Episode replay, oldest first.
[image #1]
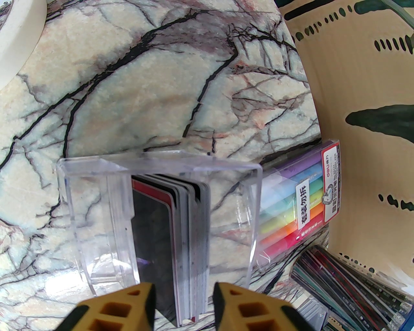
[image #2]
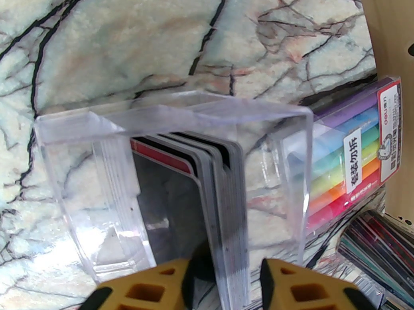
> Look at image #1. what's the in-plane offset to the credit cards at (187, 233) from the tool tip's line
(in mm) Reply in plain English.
2 mm left and 12 mm up should do it.
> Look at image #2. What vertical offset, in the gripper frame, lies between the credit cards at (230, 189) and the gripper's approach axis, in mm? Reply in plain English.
Should be 21 mm up.
